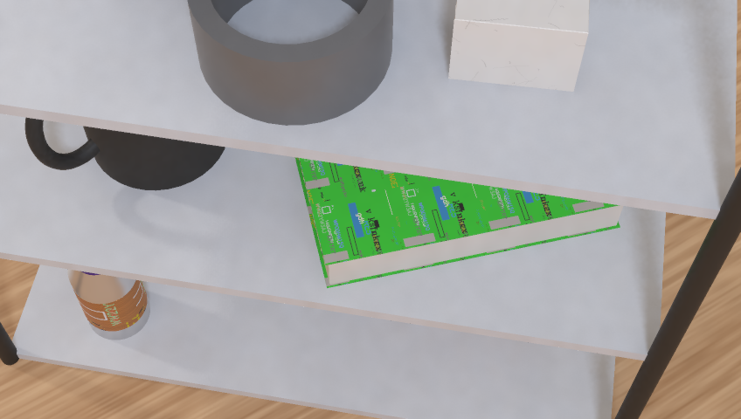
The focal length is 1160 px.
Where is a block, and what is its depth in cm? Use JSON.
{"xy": [520, 42], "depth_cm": 54.0}
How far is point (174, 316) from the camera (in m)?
0.86
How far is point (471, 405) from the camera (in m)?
0.82
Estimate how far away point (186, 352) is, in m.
0.84
